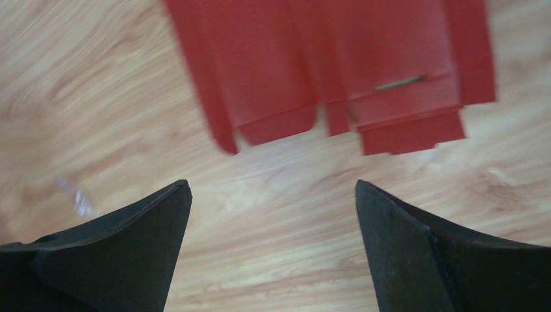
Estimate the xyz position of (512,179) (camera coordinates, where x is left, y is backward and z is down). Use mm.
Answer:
(-185, -213, 20)

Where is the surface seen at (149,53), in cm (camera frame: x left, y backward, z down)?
(12.1, -27.2, -9.9)

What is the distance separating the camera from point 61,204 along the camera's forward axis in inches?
14.83

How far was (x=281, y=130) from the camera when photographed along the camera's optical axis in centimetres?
24.8

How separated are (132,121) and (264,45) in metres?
0.170

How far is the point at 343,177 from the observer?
25.2 centimetres

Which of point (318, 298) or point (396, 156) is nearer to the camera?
point (396, 156)

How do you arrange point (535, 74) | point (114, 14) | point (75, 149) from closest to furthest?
point (535, 74) < point (114, 14) < point (75, 149)

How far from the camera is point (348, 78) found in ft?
0.737

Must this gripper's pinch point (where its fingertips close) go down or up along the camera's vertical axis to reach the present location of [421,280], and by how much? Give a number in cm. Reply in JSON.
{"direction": "down", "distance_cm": 1.9}

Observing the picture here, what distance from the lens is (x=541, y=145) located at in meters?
0.202

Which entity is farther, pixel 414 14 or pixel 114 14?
pixel 114 14

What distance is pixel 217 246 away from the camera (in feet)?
1.043

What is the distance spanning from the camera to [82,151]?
336mm

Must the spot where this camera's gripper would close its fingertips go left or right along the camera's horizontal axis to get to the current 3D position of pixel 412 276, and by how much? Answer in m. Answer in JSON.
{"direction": "right", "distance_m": 0.049}

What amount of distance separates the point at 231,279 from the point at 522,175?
29.7 cm

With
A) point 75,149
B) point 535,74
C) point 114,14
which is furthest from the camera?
point 75,149

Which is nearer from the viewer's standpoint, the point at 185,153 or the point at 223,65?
the point at 223,65

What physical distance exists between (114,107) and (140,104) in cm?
3.5

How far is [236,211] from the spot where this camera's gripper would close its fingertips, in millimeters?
156

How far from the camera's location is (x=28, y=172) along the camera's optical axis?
0.377 meters

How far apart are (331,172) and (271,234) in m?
0.095

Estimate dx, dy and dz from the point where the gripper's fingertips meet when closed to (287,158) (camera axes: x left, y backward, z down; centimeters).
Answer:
(-2.0, -11.3, -1.4)

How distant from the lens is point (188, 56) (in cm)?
24.2

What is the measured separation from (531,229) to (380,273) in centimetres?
19.5

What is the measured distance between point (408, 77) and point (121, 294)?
0.219 m

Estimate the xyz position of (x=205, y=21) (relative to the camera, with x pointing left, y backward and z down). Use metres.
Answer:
(0.057, -0.233, -0.112)
